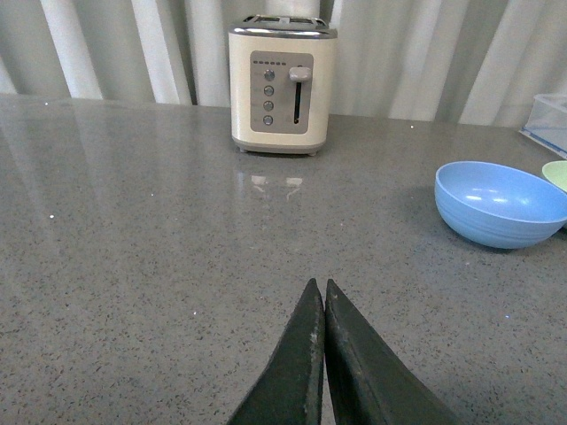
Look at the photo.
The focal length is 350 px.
Q1. Out of the surface at (433, 312) and the surface at (544, 78), which is closer in?
A1. surface at (433, 312)

Q2. Out of the surface at (215, 328) and the surface at (122, 137), which is closer in?
A2. surface at (215, 328)

Q3. Out of the surface at (424, 113) and the surface at (140, 322), which is closer in?
A3. surface at (140, 322)

Q4. How far is the surface at (236, 306) from me, looking through this camera, in cm?
A4. 29.6

